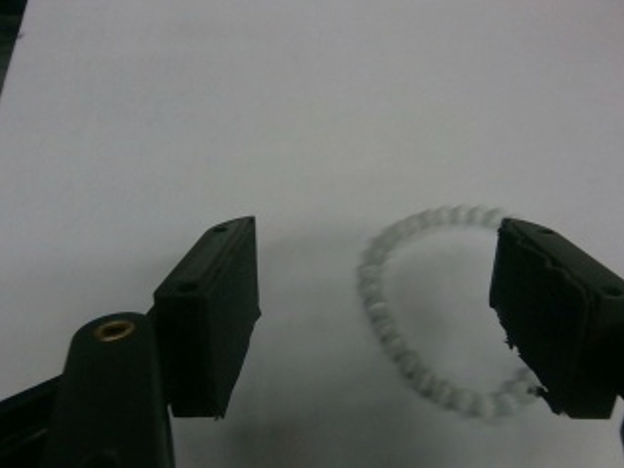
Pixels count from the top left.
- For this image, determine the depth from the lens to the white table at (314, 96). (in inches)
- 6.5 in
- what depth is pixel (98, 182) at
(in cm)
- 14.1 cm
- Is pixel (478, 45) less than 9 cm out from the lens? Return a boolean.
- false
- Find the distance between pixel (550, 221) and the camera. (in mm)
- 136 mm
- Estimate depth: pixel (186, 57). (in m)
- 0.174 m
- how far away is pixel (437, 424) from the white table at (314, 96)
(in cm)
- 12.2 cm
